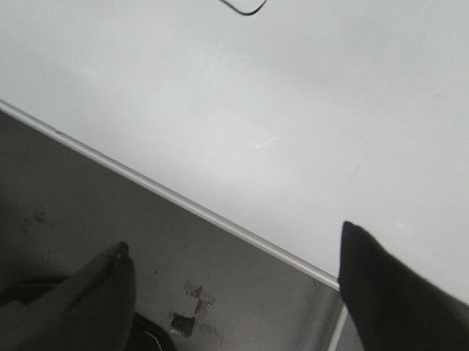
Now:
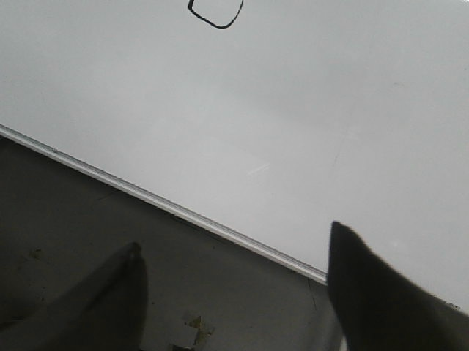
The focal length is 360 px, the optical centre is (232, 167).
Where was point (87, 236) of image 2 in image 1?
[91, 202]
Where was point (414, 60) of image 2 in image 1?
[462, 69]
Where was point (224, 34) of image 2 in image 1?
[247, 22]
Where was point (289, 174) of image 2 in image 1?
[307, 177]
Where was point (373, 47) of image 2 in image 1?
[417, 51]
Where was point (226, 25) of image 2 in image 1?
[251, 12]
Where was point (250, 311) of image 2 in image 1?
[250, 284]
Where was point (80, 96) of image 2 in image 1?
[85, 77]
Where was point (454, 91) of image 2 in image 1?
out of view
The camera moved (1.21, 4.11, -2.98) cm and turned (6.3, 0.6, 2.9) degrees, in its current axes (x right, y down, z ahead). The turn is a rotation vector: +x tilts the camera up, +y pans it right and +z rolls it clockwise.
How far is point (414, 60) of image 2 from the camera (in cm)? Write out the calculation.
Match in image 1: (462, 69)
Lens distortion: small
Without the rotation = (462, 69) rotated by (-6.3, -0.6, -2.9) degrees = (447, 100)
Parallax in y = 100 − 60 = 40 px
Pixels from centre = 100 − 167 = -67 px
Depth = (focal length × move down − pixels from centre × move ahead) ÷ parallax = (360 × 4.11 − (-67) × (-2.98)) ÷ 40 = (1479.6 − 199.66) ÷ 40 = 1279.94 ÷ 40 = 32.0 cm
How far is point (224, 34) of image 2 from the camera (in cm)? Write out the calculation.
Match in image 1: (247, 22)
Lens distortion: small
Without the rotation = (247, 22) rotated by (-6.3, -0.6, -2.9) degrees = (237, 66)
Parallax in y = 66 − 34 = 32 px
Pixels from centre = 66 − 167 = -101 px
Depth = (focal length × move down − pixels from centre × move ahead) ÷ parallax = (360 × 4.11 − (-101) × (-2.98)) ÷ 32 = (1479.6 − 300.98) ÷ 32 = 1178.62 ÷ 32 = 36.8 cm
